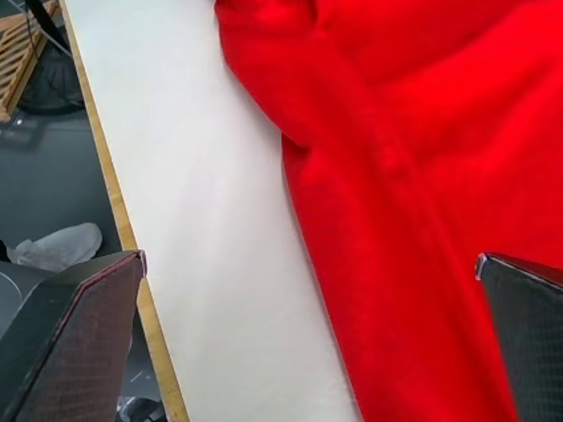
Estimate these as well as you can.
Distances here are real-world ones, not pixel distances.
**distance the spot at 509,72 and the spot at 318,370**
Roughly 16.5 cm.

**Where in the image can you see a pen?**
There isn't a pen in this view.

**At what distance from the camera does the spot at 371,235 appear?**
Maybe 19.2 cm.

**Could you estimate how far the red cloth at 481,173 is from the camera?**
21.8 cm, roughly.

